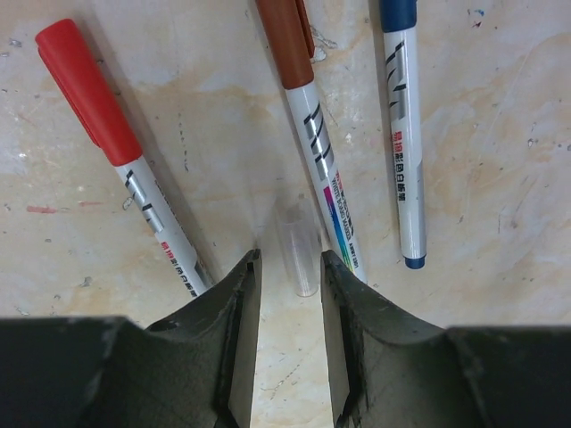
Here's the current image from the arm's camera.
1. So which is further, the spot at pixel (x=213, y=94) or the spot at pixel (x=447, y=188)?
The spot at pixel (x=447, y=188) is further away.
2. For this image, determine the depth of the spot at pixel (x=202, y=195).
The spot at pixel (x=202, y=195) sits about 13.4 centimetres away.
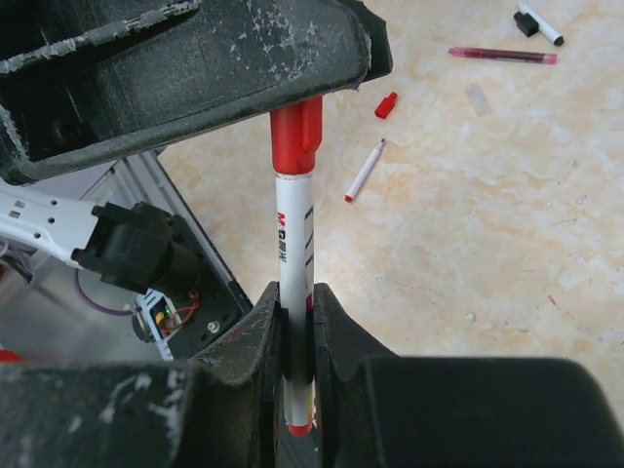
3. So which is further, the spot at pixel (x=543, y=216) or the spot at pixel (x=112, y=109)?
The spot at pixel (x=543, y=216) is further away.
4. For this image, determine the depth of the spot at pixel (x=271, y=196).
The spot at pixel (x=271, y=196) sits about 49.7 centimetres away.
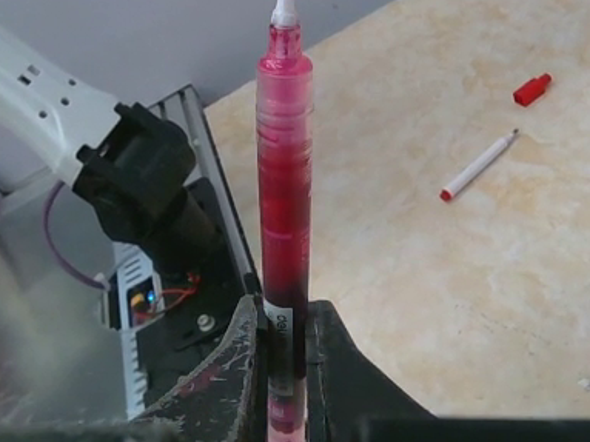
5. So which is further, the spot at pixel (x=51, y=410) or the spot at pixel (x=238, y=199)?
The spot at pixel (x=238, y=199) is further away.
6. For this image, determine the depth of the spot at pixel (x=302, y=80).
The spot at pixel (x=302, y=80) sits about 9.7 centimetres away.
